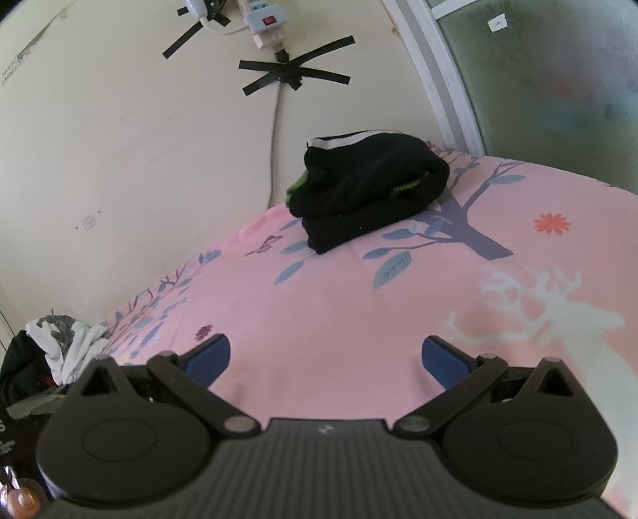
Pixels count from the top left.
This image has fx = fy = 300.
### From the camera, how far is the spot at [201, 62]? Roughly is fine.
43 cm

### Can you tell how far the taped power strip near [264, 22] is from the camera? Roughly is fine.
40 cm

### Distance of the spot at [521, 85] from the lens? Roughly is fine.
33 cm

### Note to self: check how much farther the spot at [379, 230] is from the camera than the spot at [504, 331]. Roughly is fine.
17 cm

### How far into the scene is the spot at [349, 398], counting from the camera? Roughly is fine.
16 cm

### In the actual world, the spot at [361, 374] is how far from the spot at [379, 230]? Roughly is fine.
19 cm

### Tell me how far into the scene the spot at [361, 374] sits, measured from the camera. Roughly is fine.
18 cm

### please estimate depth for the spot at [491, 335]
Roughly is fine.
15 cm

